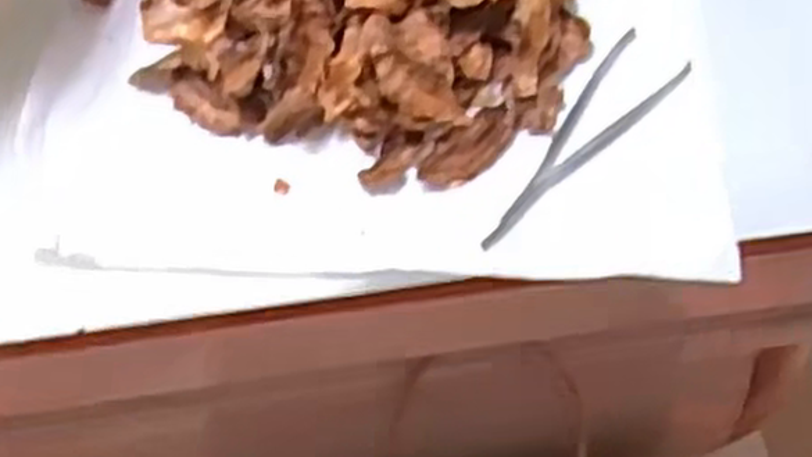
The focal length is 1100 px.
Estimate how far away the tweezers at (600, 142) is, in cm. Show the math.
Edges: (482, 249), (691, 63)
True size parallel to the image plane ≈ 7.5 cm
Apparent size = √((691 - 482)² + (249 - 63)²) = 280 px
Depth = focal length × true size / apparent size = 1100 × 7.5 / 280 = 29.5 cm
